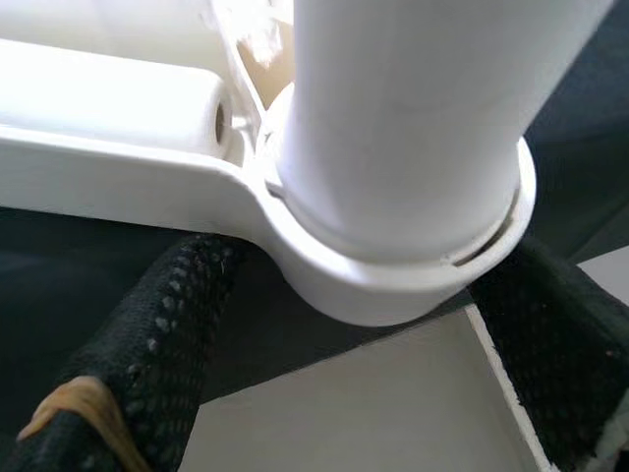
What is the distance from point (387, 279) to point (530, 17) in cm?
4.1

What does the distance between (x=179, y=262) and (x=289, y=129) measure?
31 mm

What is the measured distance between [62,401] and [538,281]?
0.245 feet

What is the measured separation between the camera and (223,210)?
76mm

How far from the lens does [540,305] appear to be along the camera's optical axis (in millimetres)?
66

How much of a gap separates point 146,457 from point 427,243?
2.09 inches

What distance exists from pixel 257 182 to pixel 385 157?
0.070 feet

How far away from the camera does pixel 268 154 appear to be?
6.5 cm

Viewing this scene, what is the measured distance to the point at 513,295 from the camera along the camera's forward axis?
0.072 meters

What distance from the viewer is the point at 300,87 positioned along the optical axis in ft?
0.207

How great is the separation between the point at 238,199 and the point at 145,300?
23 mm

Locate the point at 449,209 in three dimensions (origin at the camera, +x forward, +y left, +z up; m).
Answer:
(0.059, -0.020, 0.003)

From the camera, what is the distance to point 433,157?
2.39 inches

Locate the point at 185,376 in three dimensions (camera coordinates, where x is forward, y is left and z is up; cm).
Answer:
(6.4, 2.2, -2.4)

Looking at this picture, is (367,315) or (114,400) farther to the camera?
(367,315)

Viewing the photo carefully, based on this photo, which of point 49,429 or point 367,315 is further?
point 367,315

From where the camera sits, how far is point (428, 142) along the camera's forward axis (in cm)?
6.0

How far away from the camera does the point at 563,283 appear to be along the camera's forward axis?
6.5cm

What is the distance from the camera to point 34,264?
0.092m

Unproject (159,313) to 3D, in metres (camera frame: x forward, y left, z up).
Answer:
(0.062, 0.025, -0.013)
